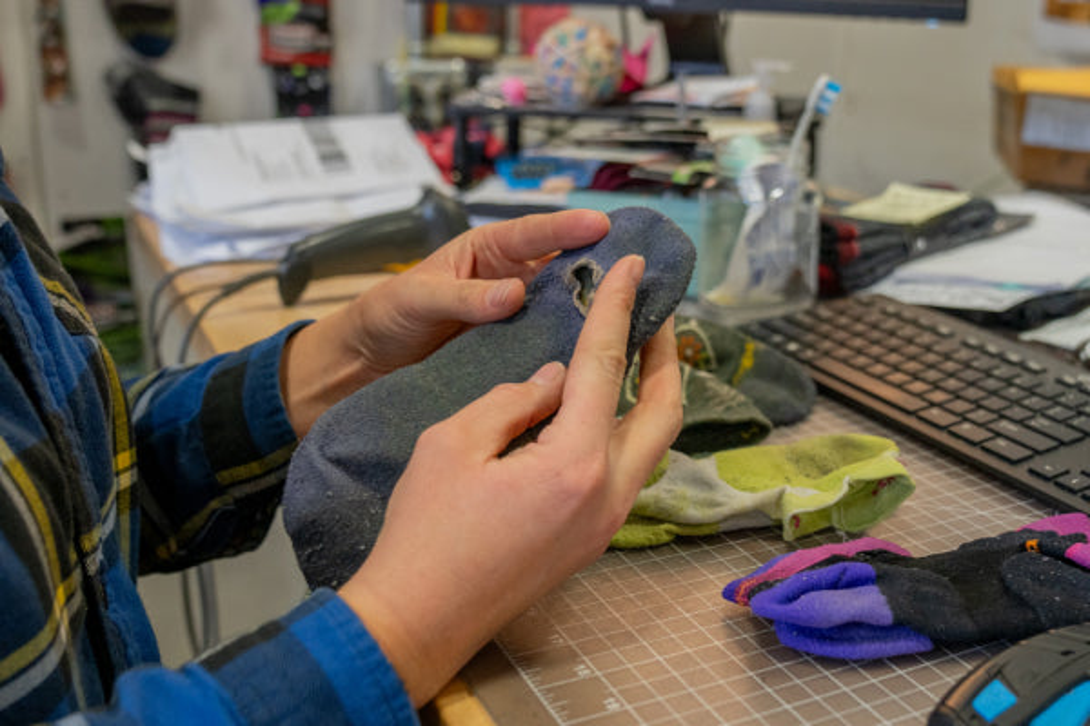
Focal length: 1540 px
What is the distance between the camera and the green sock at (771, 489)? Answer in inches. Round it. Just the number.
35
